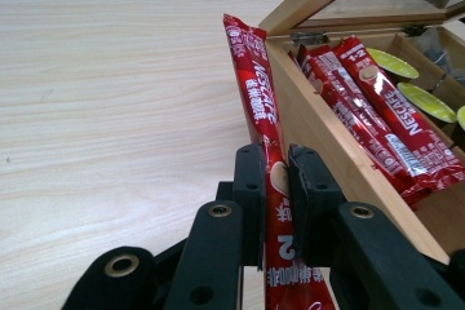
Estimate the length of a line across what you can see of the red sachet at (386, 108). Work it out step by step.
Physical size ≈ 14.5 cm
Endpoints: (335, 48), (450, 184)
Size in pixels = √((450 - 335)² + (184 - 48)²) = 178 px
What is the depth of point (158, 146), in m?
0.248
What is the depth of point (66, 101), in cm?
26.8
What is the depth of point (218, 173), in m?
0.238
